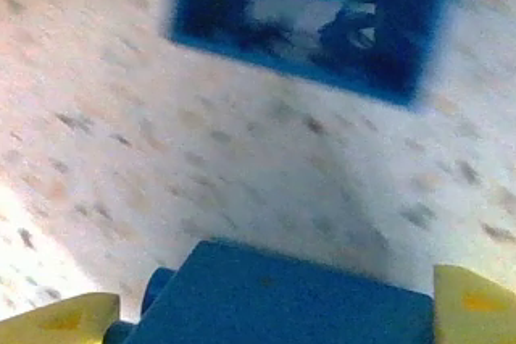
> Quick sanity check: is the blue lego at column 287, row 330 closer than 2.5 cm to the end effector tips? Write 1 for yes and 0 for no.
1
